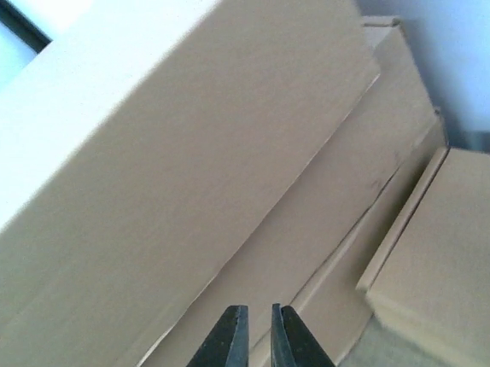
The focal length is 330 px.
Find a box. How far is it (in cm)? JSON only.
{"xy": [444, 282], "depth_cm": 14.4}
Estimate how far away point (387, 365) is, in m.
0.184
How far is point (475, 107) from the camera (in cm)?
18.6
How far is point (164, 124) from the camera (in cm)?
8.9
